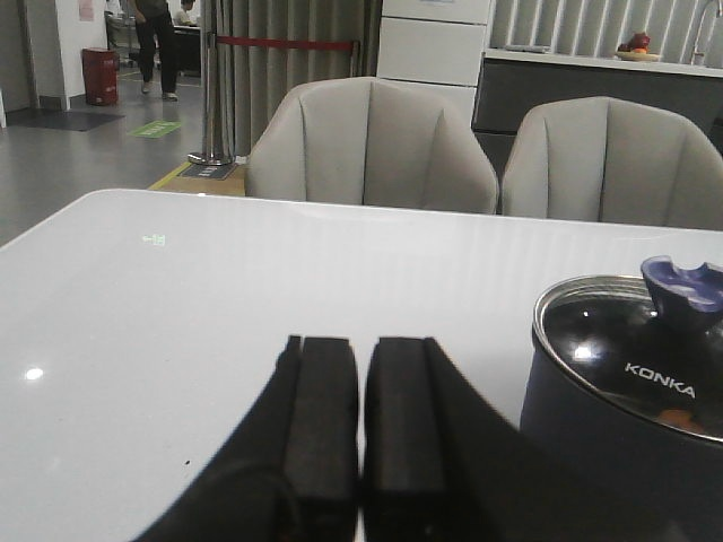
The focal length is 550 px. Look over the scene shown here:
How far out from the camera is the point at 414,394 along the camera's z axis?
96 millimetres

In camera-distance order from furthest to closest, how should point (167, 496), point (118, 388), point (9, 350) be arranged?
point (9, 350) > point (118, 388) > point (167, 496)

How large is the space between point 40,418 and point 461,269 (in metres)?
0.459

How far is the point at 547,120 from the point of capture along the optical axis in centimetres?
114.0

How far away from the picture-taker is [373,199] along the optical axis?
45.54 inches

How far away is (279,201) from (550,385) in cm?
60.0

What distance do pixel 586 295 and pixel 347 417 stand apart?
365mm

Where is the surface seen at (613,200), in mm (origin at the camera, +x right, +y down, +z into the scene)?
(526, -95, 1166)

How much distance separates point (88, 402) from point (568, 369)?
1.063ft

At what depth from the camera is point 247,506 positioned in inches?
2.56

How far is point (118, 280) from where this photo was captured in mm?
574

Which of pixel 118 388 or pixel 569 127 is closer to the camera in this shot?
pixel 118 388

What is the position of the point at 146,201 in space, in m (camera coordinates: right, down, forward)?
(-0.313, -0.064, 0.807)

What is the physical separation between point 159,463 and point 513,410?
25.2cm

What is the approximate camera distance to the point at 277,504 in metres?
0.067

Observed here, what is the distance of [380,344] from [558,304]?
31.9cm

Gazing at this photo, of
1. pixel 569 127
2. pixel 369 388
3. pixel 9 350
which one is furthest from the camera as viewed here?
pixel 569 127

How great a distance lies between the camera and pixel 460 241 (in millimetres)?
766

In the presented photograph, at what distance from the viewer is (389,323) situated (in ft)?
1.763

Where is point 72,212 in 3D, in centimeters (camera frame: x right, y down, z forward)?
(-38.1, -4.4, 73.5)

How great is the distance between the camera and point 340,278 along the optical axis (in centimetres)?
62.4

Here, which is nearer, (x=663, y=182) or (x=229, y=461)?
(x=229, y=461)

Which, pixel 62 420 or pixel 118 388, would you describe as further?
pixel 118 388
